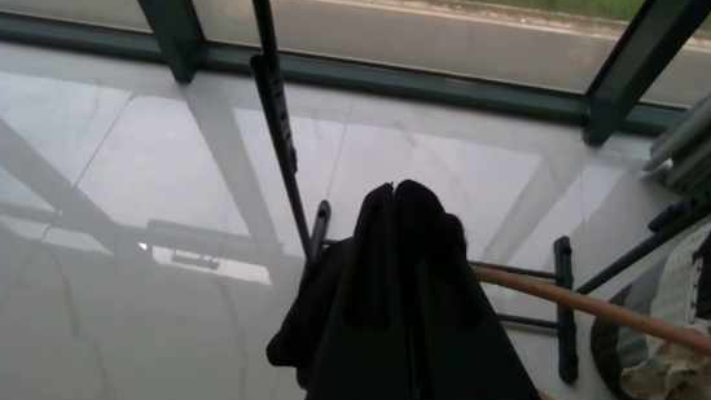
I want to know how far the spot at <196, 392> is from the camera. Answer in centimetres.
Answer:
Relative to the camera, the spot at <196, 392> sits at a depth of 100.4 centimetres.
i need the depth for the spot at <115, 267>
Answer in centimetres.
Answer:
From the lens, the spot at <115, 267> is about 115.5 centimetres away.
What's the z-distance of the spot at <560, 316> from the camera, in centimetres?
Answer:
Seen from the camera, the spot at <560, 316> lies at a depth of 110.1 centimetres.
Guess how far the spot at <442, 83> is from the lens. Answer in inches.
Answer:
Seen from the camera, the spot at <442, 83> lies at a depth of 56.8 inches.
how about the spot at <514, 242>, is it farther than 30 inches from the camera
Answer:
Yes.
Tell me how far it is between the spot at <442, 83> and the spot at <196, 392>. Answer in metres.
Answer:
The vector from the spot at <442, 83> to the spot at <196, 392> has a length of 1.184 metres.
